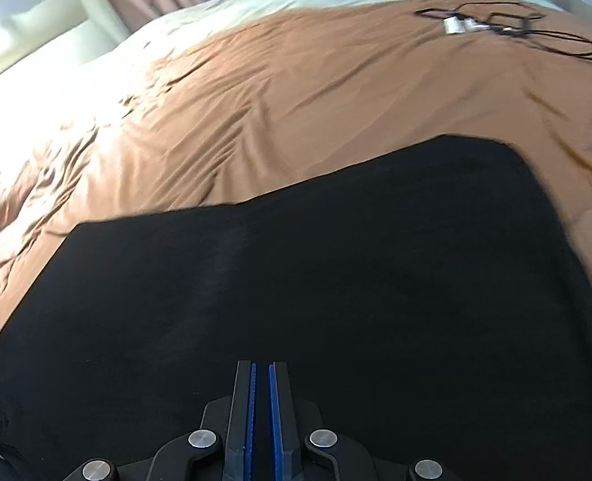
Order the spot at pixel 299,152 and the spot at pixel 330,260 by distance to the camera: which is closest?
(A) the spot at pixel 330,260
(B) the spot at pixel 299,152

A

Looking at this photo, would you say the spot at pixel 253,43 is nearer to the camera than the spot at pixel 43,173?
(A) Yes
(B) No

B

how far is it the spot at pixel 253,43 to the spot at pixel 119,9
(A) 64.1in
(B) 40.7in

B

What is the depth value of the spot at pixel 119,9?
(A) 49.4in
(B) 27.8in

A

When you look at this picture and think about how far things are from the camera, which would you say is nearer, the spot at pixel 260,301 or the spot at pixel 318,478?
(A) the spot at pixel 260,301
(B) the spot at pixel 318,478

B

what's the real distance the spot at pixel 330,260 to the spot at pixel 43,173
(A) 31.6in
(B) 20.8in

A

